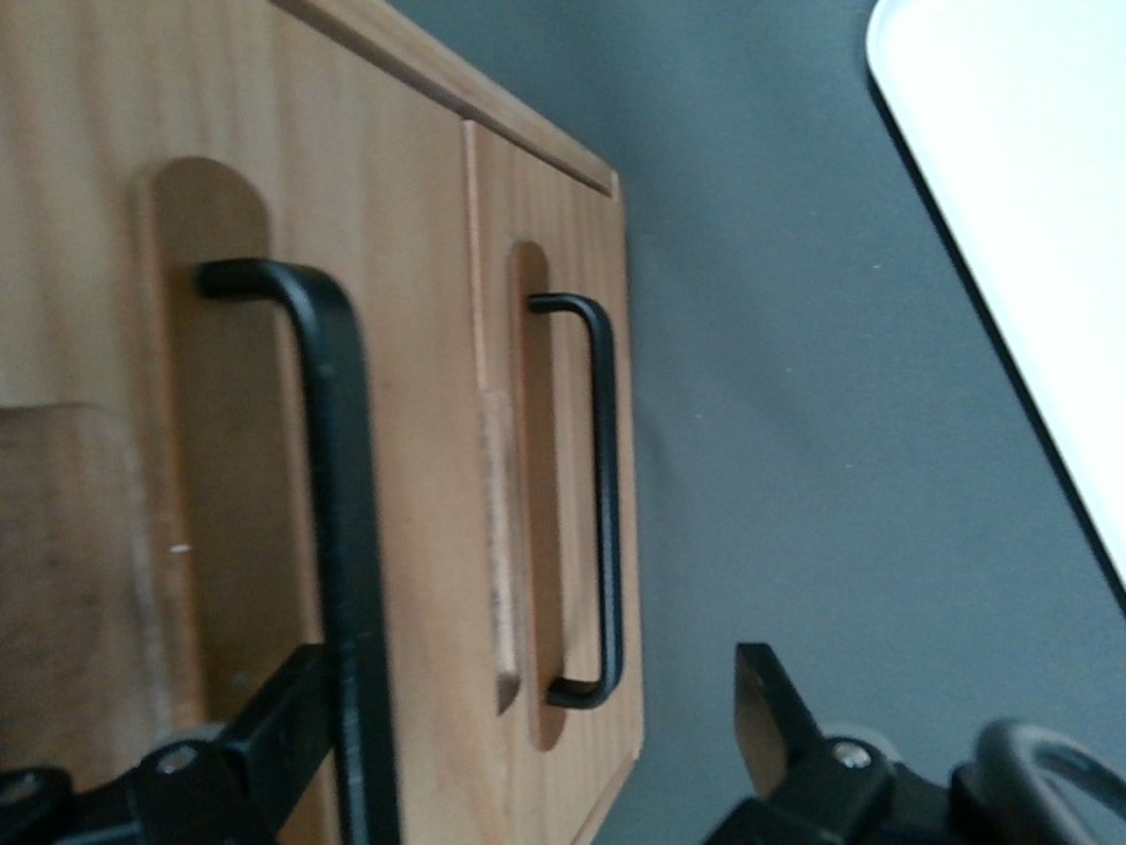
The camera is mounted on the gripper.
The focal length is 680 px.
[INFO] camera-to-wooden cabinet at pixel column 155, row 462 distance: 4.9 inches
